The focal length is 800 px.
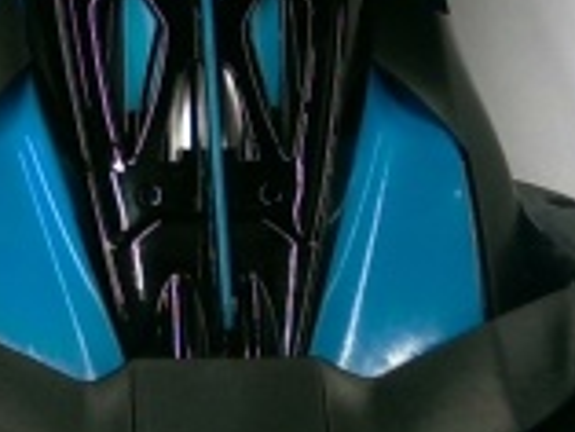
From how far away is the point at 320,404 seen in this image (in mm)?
65

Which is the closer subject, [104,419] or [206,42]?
[104,419]

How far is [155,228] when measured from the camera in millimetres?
76

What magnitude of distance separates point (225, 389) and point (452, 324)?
0.079 feet

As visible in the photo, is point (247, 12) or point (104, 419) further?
point (247, 12)

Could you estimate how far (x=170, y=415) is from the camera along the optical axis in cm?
6.2

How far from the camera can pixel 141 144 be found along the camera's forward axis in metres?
0.079

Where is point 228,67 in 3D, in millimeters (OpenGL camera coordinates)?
(-6, 16, -83)

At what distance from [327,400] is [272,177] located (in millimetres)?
24

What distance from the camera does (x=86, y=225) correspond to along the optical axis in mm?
74

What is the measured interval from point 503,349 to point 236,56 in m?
0.038

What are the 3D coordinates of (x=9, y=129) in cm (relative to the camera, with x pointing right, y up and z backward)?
(-2.7, 0.8, -7.5)

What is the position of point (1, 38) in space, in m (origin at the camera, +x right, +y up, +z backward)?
(-0.030, 0.019, -0.078)

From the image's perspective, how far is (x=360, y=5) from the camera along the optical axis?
90 millimetres

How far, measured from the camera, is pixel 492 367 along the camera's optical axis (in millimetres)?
72

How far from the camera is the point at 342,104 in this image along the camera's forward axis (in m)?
0.085

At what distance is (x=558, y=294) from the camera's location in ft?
0.255

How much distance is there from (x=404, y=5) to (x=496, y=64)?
0.043 meters

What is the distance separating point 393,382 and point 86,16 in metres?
0.047
